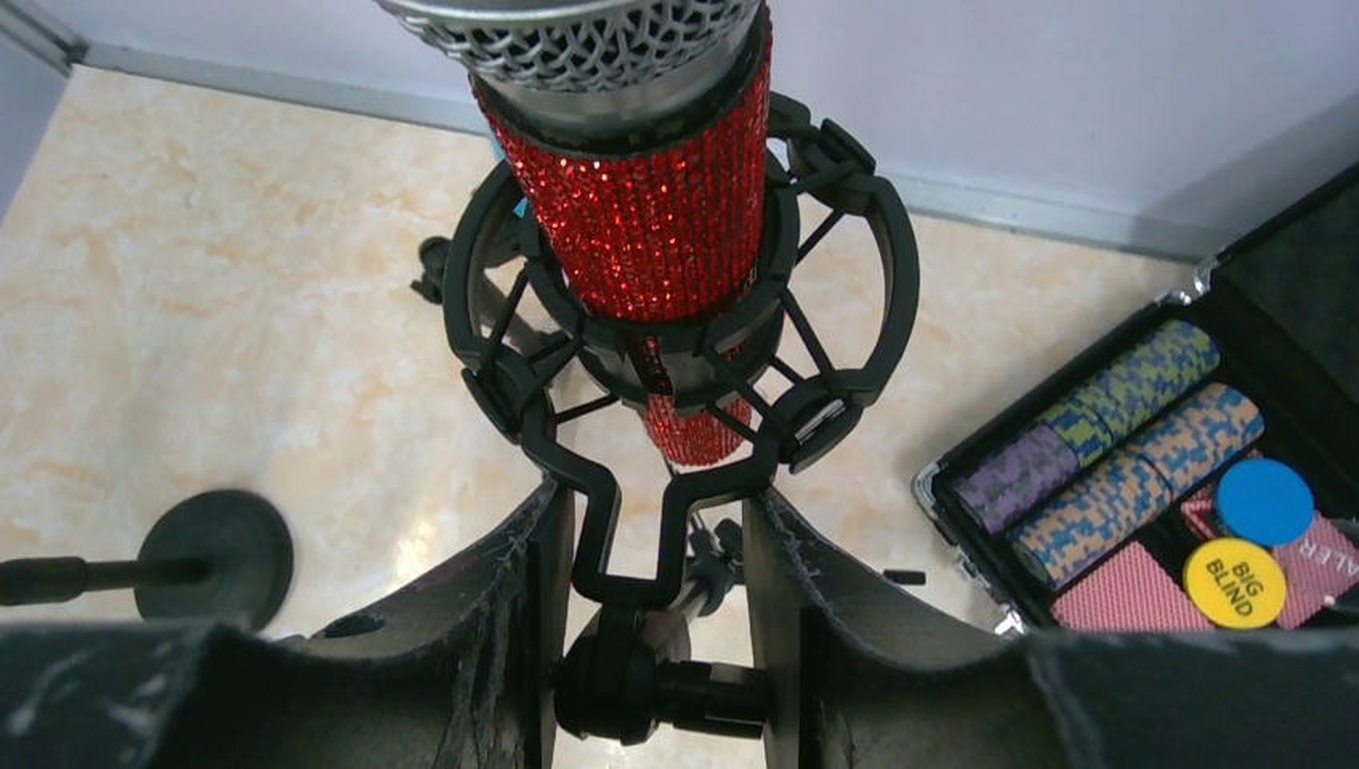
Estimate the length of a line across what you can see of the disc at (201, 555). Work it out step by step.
Real size ≈ 10.7 cm
Edges: (141, 549), (292, 565)
Size in the image = √((292 − 141)² + (565 − 549)²) = 152 px
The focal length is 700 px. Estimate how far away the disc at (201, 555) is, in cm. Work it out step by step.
Distance from the camera = focal length × real size / size in the image = 700 × 10.7 / 152 = 49.3 cm
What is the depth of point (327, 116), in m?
0.557
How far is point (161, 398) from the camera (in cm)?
51.8
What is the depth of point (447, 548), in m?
0.472
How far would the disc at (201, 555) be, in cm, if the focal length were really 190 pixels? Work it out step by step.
Distance from the camera = focal length × real size / size in the image = 190 × 10.7 / 152 = 13.4 cm
